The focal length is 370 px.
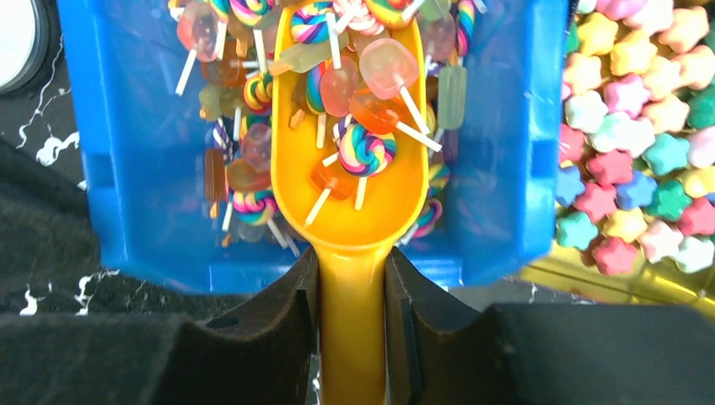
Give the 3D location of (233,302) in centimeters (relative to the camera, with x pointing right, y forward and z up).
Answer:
(-8.3, 24.2, -6.4)

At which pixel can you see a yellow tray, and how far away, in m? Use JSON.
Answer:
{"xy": [607, 283], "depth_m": 0.239}

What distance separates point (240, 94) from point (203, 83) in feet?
0.057

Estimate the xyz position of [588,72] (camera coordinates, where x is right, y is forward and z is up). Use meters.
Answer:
(0.129, 0.202, 0.074)

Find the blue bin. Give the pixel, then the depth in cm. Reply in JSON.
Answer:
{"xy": [126, 169], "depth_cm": 12.1}

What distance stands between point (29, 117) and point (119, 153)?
163mm

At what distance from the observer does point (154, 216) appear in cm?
13.6

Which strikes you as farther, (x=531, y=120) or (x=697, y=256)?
(x=697, y=256)

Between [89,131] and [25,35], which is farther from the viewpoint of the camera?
[25,35]

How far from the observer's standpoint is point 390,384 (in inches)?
4.05

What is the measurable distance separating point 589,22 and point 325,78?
160mm

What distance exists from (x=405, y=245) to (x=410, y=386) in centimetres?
13.0

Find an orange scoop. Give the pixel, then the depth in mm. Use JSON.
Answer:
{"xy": [354, 194], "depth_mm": 158}

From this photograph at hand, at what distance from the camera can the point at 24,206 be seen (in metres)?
0.094

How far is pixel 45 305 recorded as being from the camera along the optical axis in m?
0.241

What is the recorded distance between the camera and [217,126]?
0.615ft

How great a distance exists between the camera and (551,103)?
0.113 m

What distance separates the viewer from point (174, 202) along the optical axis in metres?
0.151

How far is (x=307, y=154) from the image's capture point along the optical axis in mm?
154

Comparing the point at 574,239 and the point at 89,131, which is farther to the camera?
the point at 574,239
